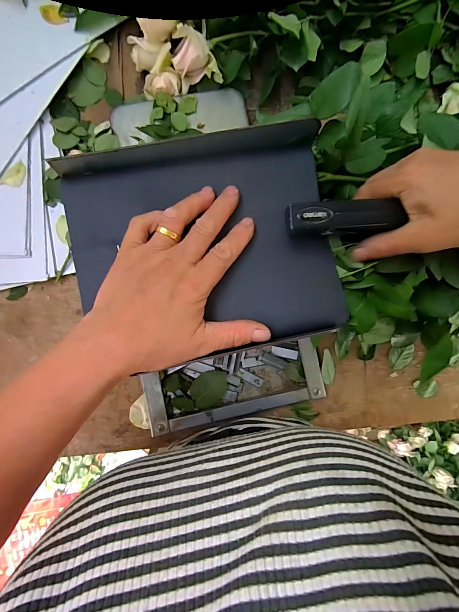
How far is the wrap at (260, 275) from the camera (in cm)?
25.4
